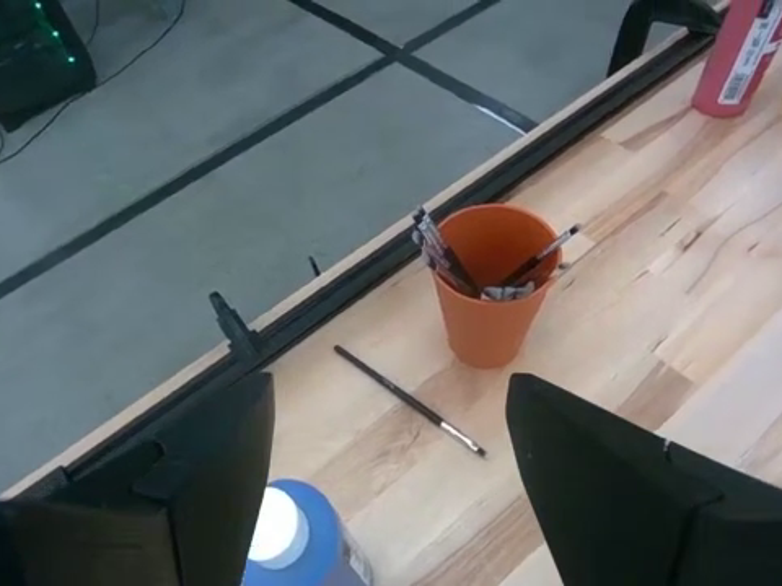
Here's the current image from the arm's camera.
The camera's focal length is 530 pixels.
A guess about which side of the orange plastic cup the white cap at 282,528 is on turned out incorrect. Which side was guessed, right or left? right
If the items were numbered upward starting from the bottom of the picture, which of the orange plastic cup or the blue bottle at 305,554 gets the smaller number? the blue bottle
Assuming the white cap at 282,528 and the orange plastic cup were identical in real size, which would cover more pixels, the orange plastic cup or the white cap at 282,528? the white cap
Suppose the orange plastic cup gets packed so it sits right over the blue bottle at 305,554. In the photo, does the orange plastic cup move right or left? left
